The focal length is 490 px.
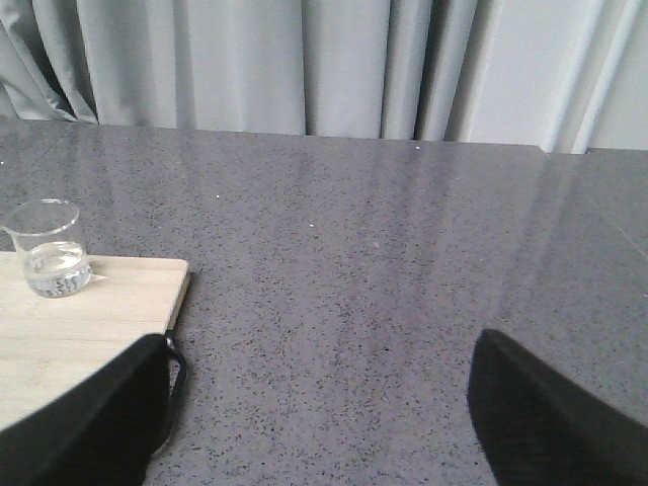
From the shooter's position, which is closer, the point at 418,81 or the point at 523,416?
the point at 523,416

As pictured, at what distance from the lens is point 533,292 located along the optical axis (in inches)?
17.96

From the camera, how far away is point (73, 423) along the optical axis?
0.076 meters

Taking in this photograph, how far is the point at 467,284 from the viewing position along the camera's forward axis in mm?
460

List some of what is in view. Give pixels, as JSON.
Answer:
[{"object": "beaker", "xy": [51, 263]}]

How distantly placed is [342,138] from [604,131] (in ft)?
1.287

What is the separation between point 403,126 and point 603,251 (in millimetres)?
326

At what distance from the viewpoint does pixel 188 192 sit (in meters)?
0.565

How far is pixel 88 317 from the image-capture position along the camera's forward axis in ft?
1.198

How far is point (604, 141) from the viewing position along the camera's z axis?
2.482 feet

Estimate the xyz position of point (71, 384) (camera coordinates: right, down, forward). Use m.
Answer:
(-0.162, 0.096, 0.315)

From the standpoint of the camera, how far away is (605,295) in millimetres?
460

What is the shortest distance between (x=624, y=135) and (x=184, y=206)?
650mm

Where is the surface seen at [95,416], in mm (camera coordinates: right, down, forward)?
(-37, 29, 79)

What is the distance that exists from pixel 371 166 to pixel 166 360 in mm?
569

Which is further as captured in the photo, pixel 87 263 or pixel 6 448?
pixel 87 263

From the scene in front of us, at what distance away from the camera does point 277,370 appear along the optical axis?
359mm

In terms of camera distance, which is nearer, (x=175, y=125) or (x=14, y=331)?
(x=14, y=331)
